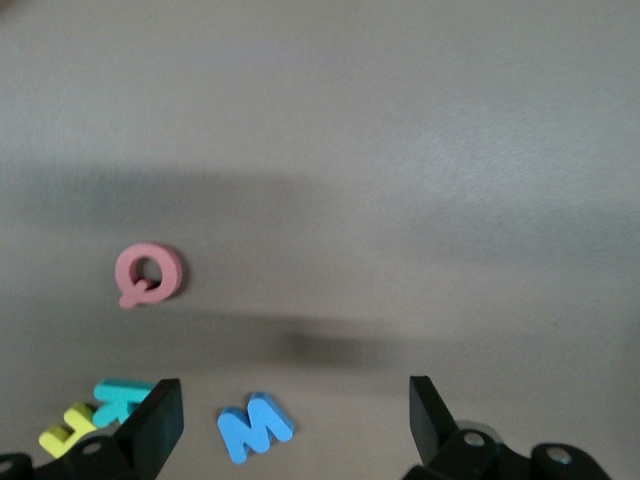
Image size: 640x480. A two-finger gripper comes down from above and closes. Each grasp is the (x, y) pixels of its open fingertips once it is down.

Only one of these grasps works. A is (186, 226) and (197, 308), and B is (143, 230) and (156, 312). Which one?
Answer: B

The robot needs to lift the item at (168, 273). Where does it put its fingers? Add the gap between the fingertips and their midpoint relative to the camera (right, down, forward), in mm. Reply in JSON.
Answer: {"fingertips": [[123, 228], [177, 314]], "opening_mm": 54, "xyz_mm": [-92, 16, 207]}

